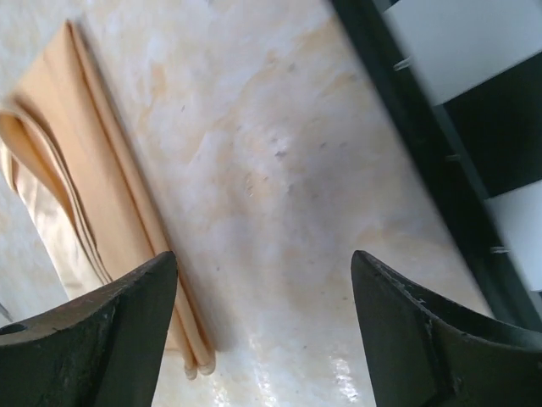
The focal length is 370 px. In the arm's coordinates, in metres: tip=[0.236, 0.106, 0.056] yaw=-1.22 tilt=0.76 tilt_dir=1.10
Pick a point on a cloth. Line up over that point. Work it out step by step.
Cloth: pixel (50, 131)
Where the gripper would land: (314, 221)
Offset right in the picture ~ -0.223 m
Offset up in the picture ~ 0.028 m
Picture right, in the arm's axes = (cos(yaw), sin(yaw)) = (cos(-1.22), sin(-1.22)) = (0.344, -0.939)
Picture up, in the arm's axes = (-sin(yaw), cos(yaw)) = (0.939, 0.344)
Move = offset right * picture right + offset up * picture up = -0.223 * (0.344, -0.939) + 0.028 * (0.939, 0.344) = (-0.050, 0.219) m
Goal = tip + move = (0.236, 0.106) + (-0.050, 0.219) = (0.186, 0.325) m
Length of the move = sqrt((-0.050)**2 + 0.219**2) = 0.225 m
Lined up already (within 0.02 m)? 0.225 >= 0.02, so no
